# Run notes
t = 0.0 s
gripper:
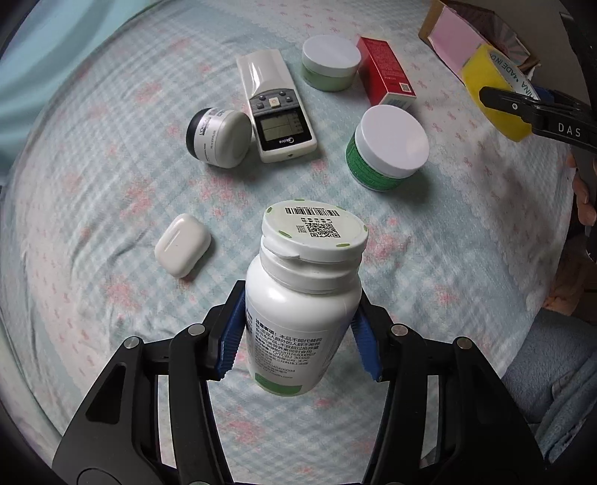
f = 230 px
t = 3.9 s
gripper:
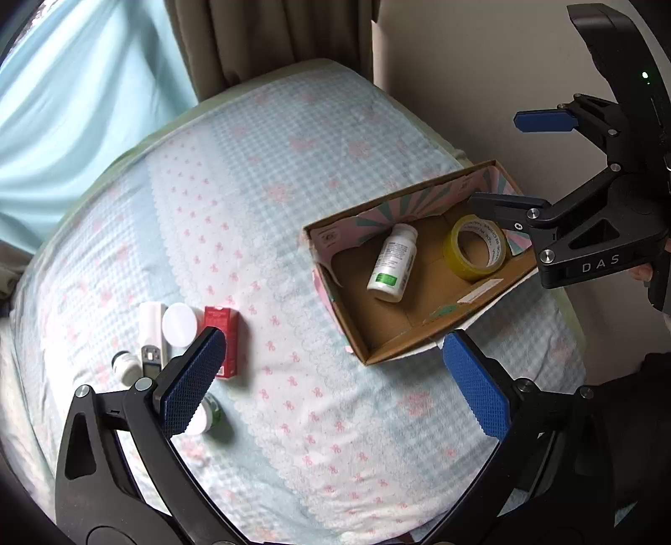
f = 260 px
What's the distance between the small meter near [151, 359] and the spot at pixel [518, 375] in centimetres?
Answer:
59.8 cm
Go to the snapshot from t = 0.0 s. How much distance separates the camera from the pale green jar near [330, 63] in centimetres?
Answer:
20.1 cm
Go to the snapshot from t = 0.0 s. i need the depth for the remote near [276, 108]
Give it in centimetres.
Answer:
21.3 cm
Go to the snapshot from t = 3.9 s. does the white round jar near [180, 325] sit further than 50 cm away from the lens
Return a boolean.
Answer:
False
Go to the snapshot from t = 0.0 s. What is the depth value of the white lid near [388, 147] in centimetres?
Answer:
17.3 cm
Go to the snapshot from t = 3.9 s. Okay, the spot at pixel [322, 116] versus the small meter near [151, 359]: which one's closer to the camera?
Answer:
The small meter near [151, 359]
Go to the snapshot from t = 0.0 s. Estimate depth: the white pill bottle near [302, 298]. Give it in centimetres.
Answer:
7.8 cm
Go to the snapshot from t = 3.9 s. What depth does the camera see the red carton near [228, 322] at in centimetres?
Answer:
33.4 cm
